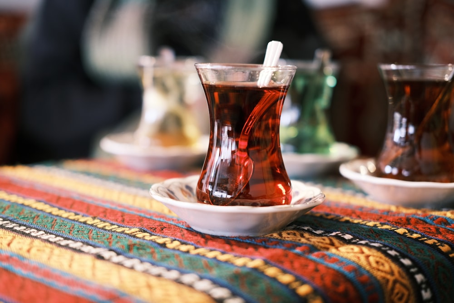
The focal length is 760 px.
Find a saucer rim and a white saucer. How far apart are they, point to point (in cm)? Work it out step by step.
Saucer rim: pixel (238, 209), depth ≈ 44.9 cm
White saucer: pixel (233, 215), depth ≈ 45.3 cm
Gap in the image plane ≈ 0.5 cm
Depth gap = 45.3 - 44.9 = 0.4 cm
Straight-line distance = √(gap in the image plane² + depth gap²) = √(0.5² + 0.4²) = 0.6 cm
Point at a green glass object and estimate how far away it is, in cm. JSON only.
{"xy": [309, 106], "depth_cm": 70.0}
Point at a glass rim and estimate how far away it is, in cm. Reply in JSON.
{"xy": [244, 66], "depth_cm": 47.1}
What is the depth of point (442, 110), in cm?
56.2
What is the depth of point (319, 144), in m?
0.713
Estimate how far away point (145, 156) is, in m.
0.714
